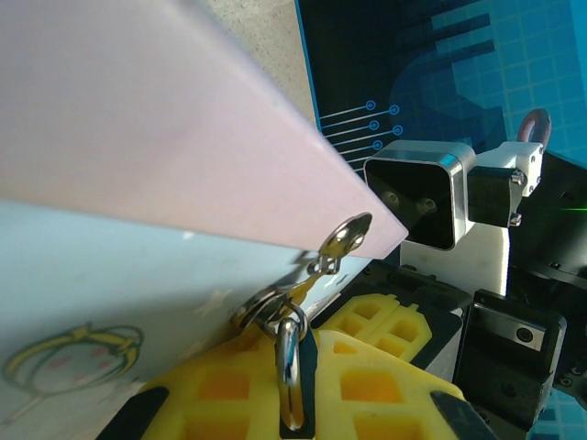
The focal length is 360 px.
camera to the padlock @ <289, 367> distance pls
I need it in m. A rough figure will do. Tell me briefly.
The padlock @ <289, 367> lies at roughly 0.07m from the camera.
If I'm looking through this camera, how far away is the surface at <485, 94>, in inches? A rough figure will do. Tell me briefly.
The distance from the camera to the surface at <485, 94> is 23in.
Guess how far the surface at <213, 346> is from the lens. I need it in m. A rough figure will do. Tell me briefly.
The surface at <213, 346> has a depth from the camera of 0.08m.
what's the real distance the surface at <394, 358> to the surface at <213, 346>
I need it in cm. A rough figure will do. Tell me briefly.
The segment joining the surface at <394, 358> and the surface at <213, 346> has a length of 4cm.
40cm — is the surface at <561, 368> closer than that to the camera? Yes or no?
Yes.
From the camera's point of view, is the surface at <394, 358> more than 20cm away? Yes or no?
No.
